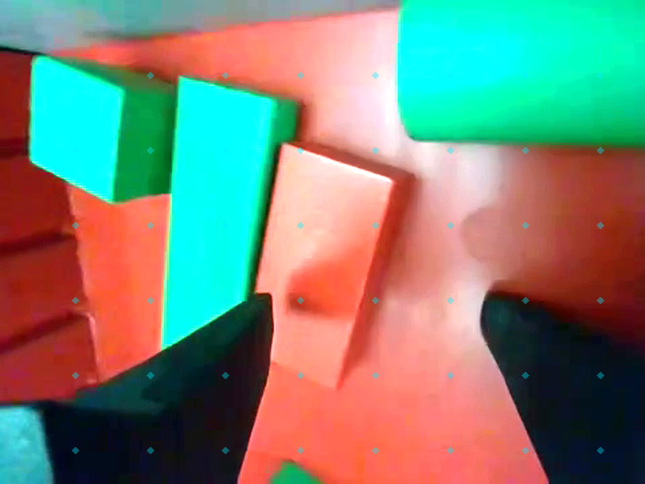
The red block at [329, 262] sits 110 millimeters from the camera.
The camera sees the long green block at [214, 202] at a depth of 120 millimeters.
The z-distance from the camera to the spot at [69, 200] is 173 millimeters.
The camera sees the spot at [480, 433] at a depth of 121 millimeters.
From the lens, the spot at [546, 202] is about 100 millimeters away.
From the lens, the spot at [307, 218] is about 110 millimeters away.
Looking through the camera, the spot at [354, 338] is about 115 millimeters away.
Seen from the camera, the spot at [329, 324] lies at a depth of 113 millimeters.
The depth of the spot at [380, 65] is 110 millimeters.
